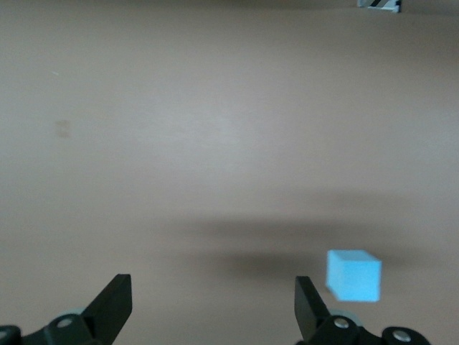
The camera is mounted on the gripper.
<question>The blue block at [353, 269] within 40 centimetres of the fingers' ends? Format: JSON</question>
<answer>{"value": true}</answer>
